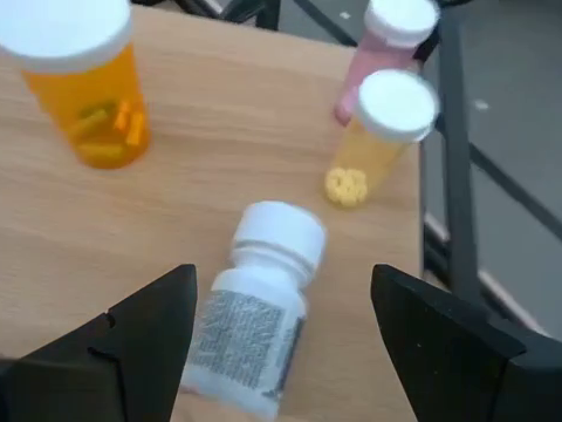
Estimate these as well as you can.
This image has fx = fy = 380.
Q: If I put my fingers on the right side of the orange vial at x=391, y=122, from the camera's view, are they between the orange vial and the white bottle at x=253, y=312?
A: no
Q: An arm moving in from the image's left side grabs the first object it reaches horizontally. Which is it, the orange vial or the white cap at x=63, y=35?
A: the white cap
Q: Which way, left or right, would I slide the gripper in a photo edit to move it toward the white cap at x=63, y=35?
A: left
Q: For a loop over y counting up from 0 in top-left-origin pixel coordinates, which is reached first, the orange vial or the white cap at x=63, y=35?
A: the white cap
